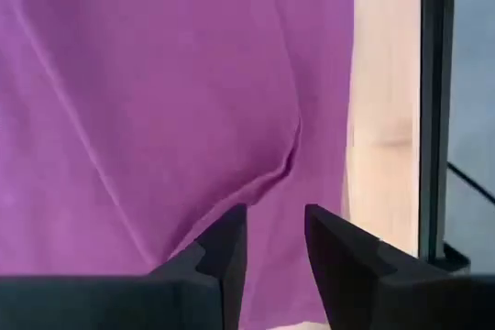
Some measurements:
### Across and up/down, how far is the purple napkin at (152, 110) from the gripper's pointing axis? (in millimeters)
In gripper coordinates, pointing the fingers straight at the purple napkin at (152, 110) calls for a shift of 71 mm left and 27 mm up.

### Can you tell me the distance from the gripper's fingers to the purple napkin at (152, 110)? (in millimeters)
The distance from the fingertips to the purple napkin is 111 mm.

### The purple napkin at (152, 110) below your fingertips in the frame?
No.

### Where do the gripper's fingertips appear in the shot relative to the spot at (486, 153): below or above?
In the shot, the gripper's fingertips are below the spot at (486, 153).

